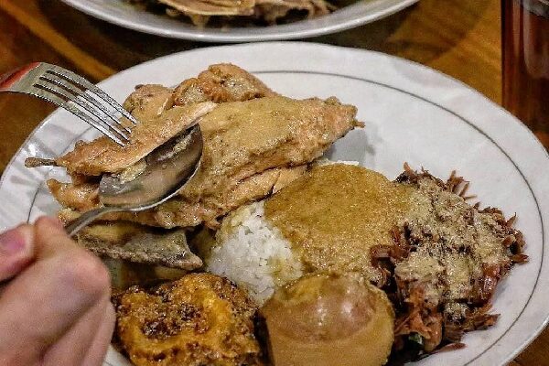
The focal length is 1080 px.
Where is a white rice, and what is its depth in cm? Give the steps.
Pixel: (255, 252)
Opposite edges: (233, 281), (323, 158)
Span in the image = sqrt((323 - 233)^2 + (281 - 158)^2) = 152 px
Physical span ≈ 6.2 cm
Depth = focal length * physical span / span in the image = 1080 * 6.2 / 152 = 44.1 cm
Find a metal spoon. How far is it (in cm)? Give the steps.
Pixel: (149, 181)
Opposite edges: (69, 232), (202, 143)
Span in the image = sqrt((202 - 69)^2 + (232 - 143)^2) = 160 px
Physical span ≈ 6.4 cm
Depth = focal length * physical span / span in the image = 1080 * 6.4 / 160 = 43.2 cm
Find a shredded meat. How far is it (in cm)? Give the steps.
Pixel: (444, 263)
Opposite edges: (429, 351), (460, 177)
Span in the image = sqrt((460 - 429)^2 + (351 - 177)^2) = 177 px
Physical span ≈ 6.7 cm
Depth = focal length * physical span / span in the image = 1080 * 6.7 / 177 = 40.9 cm
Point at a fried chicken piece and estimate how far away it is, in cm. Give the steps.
Pixel: (250, 154)
Opposite edges: (107, 217), (338, 102)
Span in the image = sqrt((338 - 107)^2 + (217 - 102)^2) = 258 px
Physical span ≈ 10.6 cm
Depth = focal length * physical span / span in the image = 1080 * 10.6 / 258 = 44.4 cm
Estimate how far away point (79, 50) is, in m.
0.563
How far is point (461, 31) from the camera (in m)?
0.560
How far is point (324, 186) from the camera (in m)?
0.439
